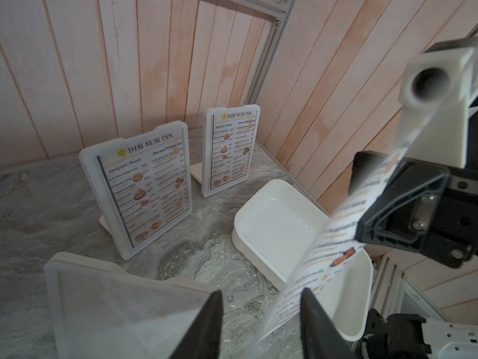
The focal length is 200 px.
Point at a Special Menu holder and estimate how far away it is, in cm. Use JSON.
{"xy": [137, 170], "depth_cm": 32.1}
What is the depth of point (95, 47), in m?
0.390
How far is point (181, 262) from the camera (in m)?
0.418
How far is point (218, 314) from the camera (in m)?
0.087
